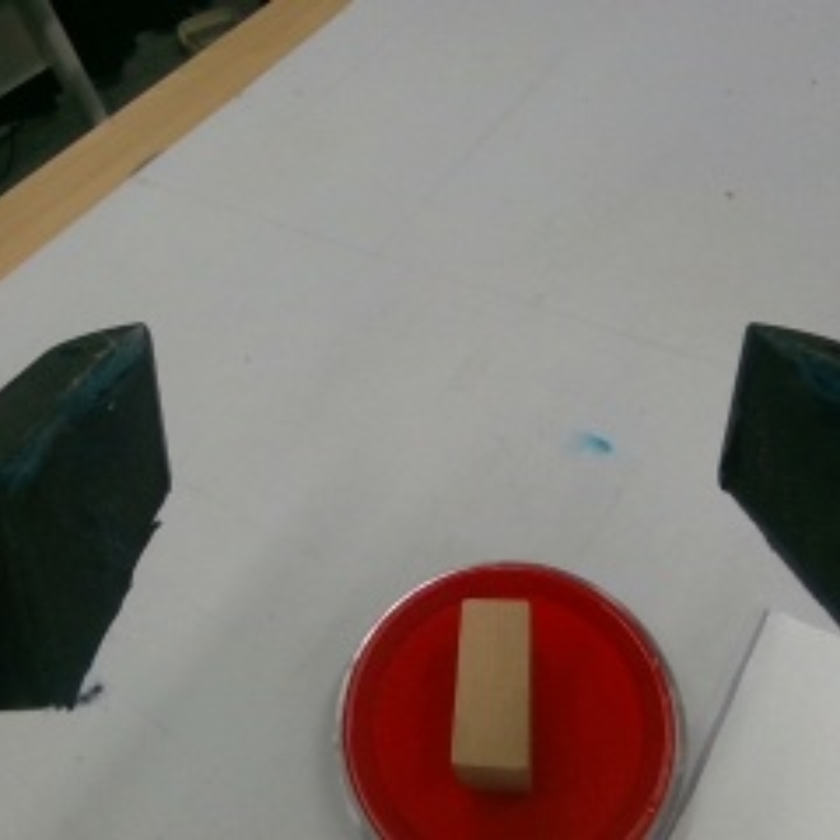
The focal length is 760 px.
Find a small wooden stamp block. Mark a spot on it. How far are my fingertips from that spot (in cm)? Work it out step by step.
Where the fingertips would meet: pixel (440, 387), depth ≈ 10.8 cm
Small wooden stamp block: pixel (495, 691), depth ≈ 15.4 cm
Forward = object depth - fingertip depth = 15.4 - 10.8 = 4.6 cm
Right of the fingertips ≈ 1.3 cm
Down from the fingertips ≈ 5.9 cm
Distance = sqrt(forward^2 + right^2 + down^2) = sqrt(4.6^2 + 1.3^2 + 5.9^2) = 7.6 cm
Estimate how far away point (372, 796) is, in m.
0.166
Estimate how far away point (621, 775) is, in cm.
16.2
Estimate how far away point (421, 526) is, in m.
0.223
